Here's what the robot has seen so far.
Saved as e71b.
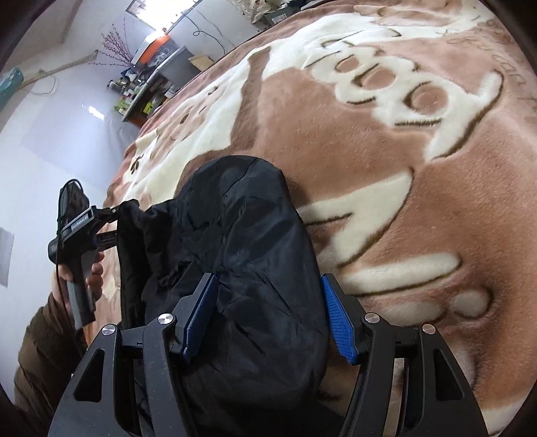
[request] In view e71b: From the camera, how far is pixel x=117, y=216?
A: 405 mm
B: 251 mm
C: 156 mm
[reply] B
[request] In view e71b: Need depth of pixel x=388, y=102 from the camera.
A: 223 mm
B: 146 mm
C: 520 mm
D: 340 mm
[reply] B
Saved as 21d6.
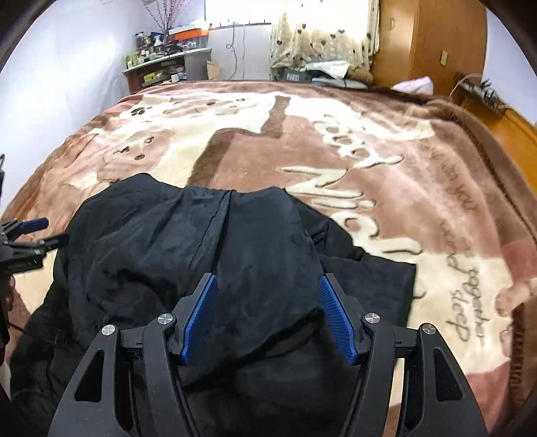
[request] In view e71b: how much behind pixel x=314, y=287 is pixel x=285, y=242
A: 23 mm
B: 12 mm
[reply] A
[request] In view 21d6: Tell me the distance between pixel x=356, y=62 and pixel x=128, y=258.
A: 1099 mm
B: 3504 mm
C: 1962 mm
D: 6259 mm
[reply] C
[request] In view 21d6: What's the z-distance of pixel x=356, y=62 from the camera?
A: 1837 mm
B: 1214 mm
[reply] B
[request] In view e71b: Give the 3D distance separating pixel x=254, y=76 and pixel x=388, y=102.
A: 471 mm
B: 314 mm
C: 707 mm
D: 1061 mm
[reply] B
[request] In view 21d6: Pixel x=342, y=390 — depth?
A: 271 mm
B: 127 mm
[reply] B
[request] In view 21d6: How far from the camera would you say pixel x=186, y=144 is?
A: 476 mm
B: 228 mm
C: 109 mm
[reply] A
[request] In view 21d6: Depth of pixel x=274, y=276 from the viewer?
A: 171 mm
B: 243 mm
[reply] A
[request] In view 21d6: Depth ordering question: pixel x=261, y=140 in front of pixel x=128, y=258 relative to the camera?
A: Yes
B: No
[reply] B
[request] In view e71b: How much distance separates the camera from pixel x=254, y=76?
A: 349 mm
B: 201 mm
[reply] A
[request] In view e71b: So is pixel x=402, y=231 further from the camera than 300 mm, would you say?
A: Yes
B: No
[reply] B
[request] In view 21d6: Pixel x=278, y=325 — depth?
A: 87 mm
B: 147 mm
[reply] B
